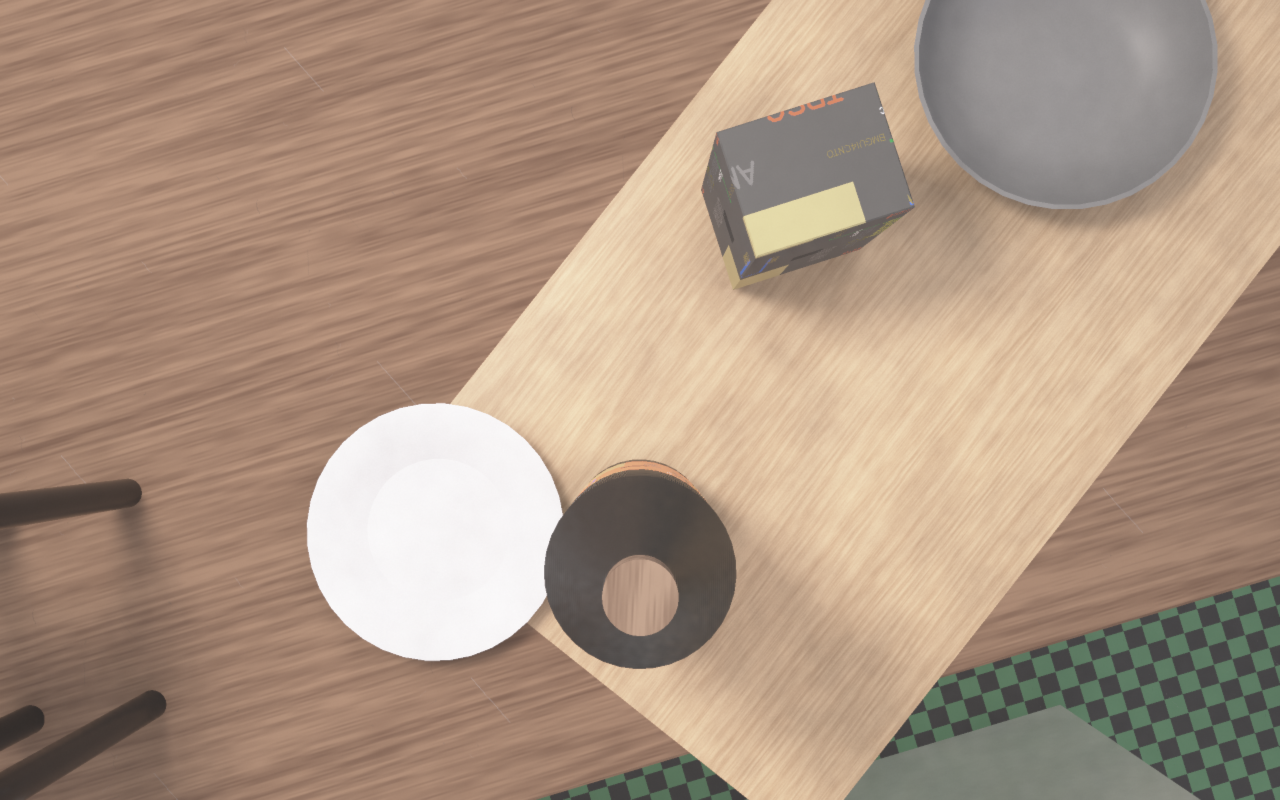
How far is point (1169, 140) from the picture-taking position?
76.3 cm

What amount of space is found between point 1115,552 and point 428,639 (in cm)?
44.5

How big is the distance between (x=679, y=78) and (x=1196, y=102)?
0.323 meters

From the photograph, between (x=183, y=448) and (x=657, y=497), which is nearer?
(x=657, y=497)

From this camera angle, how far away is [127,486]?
771mm

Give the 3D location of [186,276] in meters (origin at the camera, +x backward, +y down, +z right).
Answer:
(-0.791, -0.080, -0.294)

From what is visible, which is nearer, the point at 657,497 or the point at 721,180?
the point at 657,497

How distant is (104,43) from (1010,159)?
59.2 centimetres

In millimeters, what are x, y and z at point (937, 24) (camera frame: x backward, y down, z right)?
(-770, -237, 188)

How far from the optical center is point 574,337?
0.790m

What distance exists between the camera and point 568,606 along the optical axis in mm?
537

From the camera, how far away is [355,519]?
0.781 meters

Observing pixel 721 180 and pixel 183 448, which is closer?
pixel 721 180

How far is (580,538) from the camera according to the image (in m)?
0.533

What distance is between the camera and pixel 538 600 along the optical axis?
771 mm

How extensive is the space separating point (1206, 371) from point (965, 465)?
0.552 ft

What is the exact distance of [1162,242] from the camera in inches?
31.16
